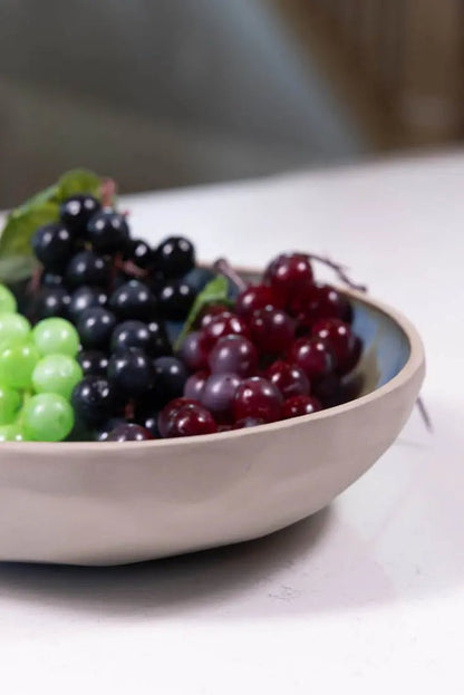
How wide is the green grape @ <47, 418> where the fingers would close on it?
Around 1.7 cm.
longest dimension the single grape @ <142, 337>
Around 2.1 cm.
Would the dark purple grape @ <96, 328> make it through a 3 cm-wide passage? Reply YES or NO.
YES.
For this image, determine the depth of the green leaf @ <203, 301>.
Around 67.7 cm.
